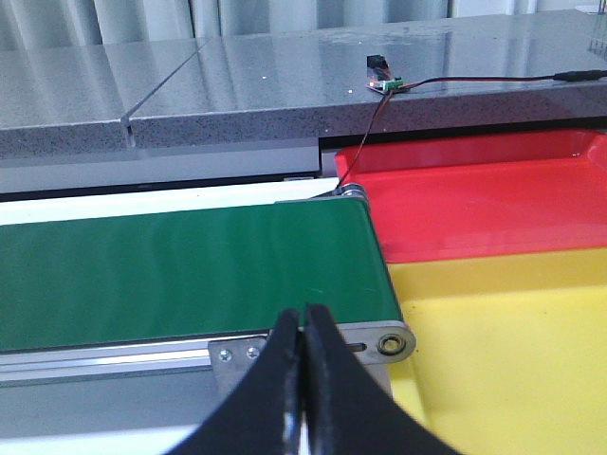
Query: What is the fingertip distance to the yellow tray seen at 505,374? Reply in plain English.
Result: The distance separating the yellow tray seen at 505,374 from the fingertips is 9.4 inches.
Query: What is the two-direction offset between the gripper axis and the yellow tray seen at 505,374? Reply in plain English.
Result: To line the gripper up with the yellow tray seen at 505,374 in its own frame, it should move 5.0 inches to the right and 5.2 inches down.
